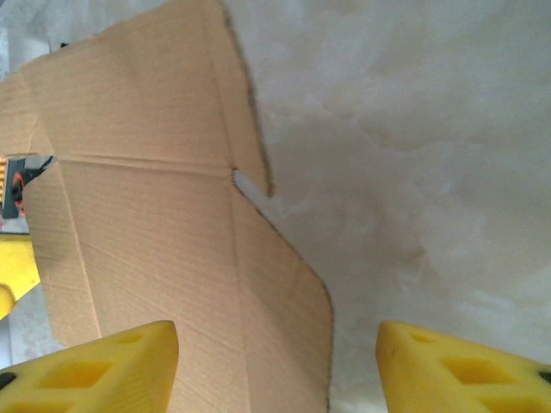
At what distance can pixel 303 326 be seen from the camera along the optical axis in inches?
7.10

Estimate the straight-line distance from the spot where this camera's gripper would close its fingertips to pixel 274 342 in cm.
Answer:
10.0

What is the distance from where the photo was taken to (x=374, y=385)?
0.16 m

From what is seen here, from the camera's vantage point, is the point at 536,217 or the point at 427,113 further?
the point at 427,113

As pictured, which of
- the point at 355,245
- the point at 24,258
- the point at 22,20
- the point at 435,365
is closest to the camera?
the point at 435,365

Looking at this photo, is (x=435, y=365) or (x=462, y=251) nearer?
(x=435, y=365)

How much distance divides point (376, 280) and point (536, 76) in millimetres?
99

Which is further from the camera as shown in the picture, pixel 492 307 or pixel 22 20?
pixel 22 20

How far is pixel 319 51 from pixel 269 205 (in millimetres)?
86

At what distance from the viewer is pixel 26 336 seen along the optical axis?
0.55 meters

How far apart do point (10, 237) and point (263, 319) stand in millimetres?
221

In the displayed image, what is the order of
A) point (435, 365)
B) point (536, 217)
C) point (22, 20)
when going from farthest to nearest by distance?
point (22, 20), point (536, 217), point (435, 365)

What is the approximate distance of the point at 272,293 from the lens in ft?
0.61

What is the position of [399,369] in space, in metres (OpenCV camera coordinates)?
(0.029, 0.037, 0.079)

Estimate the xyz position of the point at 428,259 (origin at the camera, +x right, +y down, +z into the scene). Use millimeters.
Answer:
(64, 21, 142)

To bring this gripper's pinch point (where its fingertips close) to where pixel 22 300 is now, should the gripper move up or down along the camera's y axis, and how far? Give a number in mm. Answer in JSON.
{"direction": "down", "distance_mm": 113}

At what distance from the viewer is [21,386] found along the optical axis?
60 mm

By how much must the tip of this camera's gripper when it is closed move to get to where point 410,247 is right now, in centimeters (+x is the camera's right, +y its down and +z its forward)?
(5.8, -1.9, 5.3)

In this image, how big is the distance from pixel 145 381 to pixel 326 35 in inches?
6.43

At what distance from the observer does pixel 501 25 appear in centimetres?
12.1

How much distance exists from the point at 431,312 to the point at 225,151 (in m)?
0.14

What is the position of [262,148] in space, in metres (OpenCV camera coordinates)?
(-0.008, -0.036, 0.197)

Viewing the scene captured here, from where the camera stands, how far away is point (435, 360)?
2.66 inches

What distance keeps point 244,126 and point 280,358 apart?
0.445 feet

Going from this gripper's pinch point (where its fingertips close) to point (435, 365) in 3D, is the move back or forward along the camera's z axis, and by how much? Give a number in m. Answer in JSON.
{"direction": "back", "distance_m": 0.027}

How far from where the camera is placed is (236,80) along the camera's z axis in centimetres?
20.7

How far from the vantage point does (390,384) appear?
0.09 metres
